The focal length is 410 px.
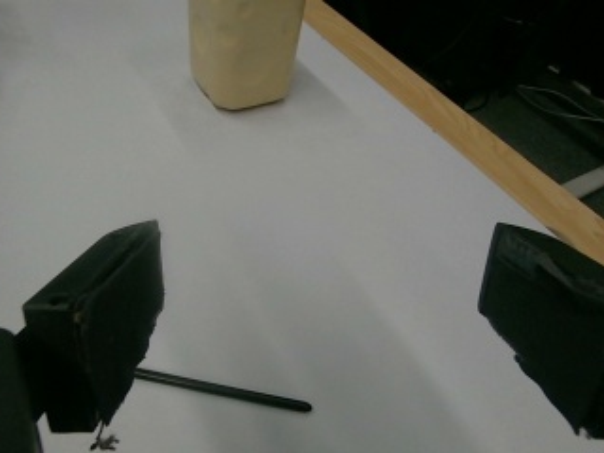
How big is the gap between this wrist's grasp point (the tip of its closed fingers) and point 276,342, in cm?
15.7

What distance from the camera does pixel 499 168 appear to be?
0.438 meters

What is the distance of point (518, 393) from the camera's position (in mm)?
263

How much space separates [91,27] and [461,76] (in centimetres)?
142.6

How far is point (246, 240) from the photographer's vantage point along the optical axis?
0.980ft

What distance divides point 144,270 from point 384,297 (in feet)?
0.755

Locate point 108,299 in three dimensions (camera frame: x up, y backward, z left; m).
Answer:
(-0.012, -0.068, 0.033)

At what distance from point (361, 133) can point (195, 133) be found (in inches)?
6.23

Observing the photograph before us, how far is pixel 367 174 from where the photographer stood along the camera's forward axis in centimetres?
36.7

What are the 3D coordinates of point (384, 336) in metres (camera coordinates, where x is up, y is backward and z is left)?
(-0.072, -0.271, -0.053)

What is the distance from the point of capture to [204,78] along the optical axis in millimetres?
375

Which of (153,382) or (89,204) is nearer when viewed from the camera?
(153,382)

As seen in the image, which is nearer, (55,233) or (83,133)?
(55,233)

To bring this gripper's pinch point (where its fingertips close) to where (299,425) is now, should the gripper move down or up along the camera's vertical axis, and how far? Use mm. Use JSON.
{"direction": "down", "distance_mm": 104}

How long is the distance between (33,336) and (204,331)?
7.72 inches

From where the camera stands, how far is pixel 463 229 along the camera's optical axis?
345 millimetres

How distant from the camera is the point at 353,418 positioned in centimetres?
23.5

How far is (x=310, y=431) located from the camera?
0.742 ft

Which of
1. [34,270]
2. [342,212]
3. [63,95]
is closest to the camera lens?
[34,270]

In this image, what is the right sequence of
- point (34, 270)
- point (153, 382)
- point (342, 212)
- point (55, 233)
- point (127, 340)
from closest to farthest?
point (127, 340) → point (153, 382) → point (34, 270) → point (55, 233) → point (342, 212)

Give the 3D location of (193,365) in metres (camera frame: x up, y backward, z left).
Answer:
(-0.081, -0.236, 0.064)

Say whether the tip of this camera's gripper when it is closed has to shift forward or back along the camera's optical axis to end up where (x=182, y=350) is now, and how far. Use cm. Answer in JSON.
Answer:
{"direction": "forward", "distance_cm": 12.8}

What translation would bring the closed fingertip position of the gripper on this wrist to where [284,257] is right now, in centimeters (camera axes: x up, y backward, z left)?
(-1.6, -18.3, 1.6)

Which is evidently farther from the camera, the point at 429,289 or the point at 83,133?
the point at 83,133

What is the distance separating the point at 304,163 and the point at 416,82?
24.7 cm

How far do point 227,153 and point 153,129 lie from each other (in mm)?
70

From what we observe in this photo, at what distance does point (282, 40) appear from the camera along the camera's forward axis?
349 mm
